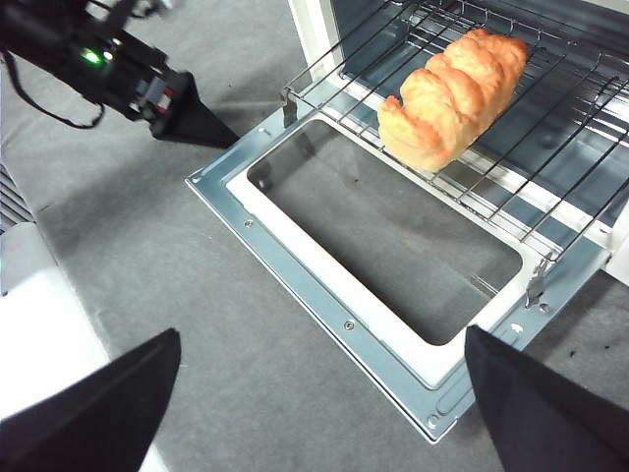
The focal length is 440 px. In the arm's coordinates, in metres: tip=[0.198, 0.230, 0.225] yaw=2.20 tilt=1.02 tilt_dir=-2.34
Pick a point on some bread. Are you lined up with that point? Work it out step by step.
Bread: at (454, 90)
Where the gripper would land if lowered straight down: (401, 463)
Error right in the picture ≈ 0.063 m
Error up in the picture ≈ 0.182 m
Picture right, in the arm's axes = (cos(yaw), sin(yaw)) = (cos(2.20), sin(2.20)) = (-0.589, 0.808)
Picture up, in the arm's axes = (-sin(yaw), cos(yaw)) = (-0.808, -0.589)
Move = error right × picture right + error up × picture up = 0.063 × (-0.589, 0.808) + 0.182 × (-0.808, -0.589) = (-0.184, -0.056) m
Goal = tip + move = (0.198, 0.230) + (-0.184, -0.056) = (0.014, 0.174) m
Length of the move = √((-0.184)² + (-0.056)²) = 0.192 m
Lined up (within 0.02 m)? 0.192 ≥ 0.02, so no
